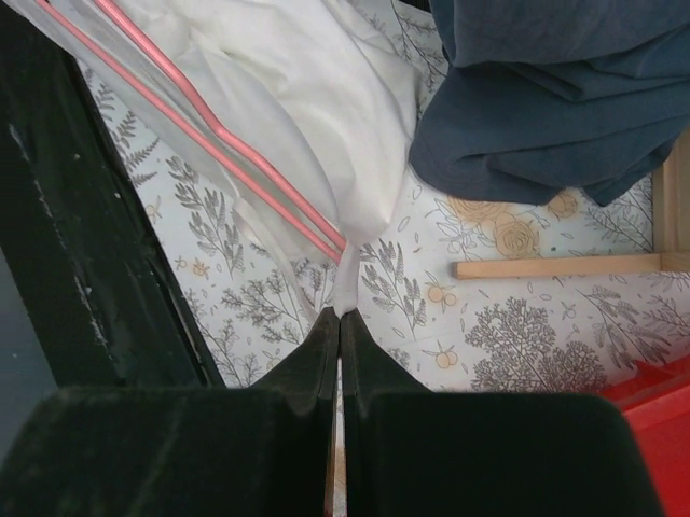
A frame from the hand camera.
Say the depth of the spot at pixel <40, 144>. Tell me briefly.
14.1 inches from the camera.

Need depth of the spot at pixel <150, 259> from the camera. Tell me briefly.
Somewhere near 13.5 inches.

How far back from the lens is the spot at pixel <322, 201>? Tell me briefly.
Maybe 11.6 inches.

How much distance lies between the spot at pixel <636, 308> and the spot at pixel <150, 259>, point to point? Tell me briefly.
I'd say 14.2 inches.

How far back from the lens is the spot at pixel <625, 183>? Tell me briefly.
The spot at pixel <625, 183> sits about 10.9 inches away.

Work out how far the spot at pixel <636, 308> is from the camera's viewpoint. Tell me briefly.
It's roughly 11.1 inches from the lens.

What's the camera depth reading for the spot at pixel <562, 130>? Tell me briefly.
I'd estimate 10.1 inches.

